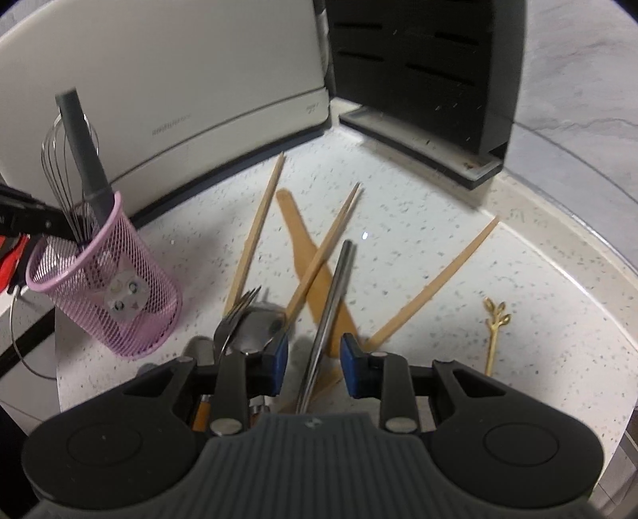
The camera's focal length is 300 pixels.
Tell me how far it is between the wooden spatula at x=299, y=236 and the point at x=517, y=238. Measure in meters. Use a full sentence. The estimated distance from the point at x=517, y=238 to the wooden spatula at x=299, y=236 is 0.188 metres.
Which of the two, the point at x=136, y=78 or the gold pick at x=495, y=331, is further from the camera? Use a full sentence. Between the gold pick at x=495, y=331 and the point at x=136, y=78, the one that lies farther from the camera is the point at x=136, y=78.
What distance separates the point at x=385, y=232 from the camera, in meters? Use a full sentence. The depth of the point at x=385, y=232 is 0.235 metres.
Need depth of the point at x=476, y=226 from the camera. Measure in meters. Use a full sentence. The depth of the point at x=476, y=226 is 0.226 metres.
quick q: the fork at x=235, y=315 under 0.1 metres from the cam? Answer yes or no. No.
